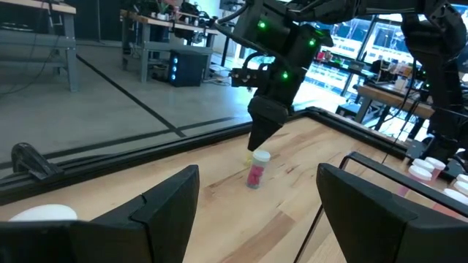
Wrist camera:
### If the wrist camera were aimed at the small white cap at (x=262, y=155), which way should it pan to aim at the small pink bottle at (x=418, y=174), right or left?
Right.

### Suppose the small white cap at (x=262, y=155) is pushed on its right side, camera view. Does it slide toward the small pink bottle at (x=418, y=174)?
No.

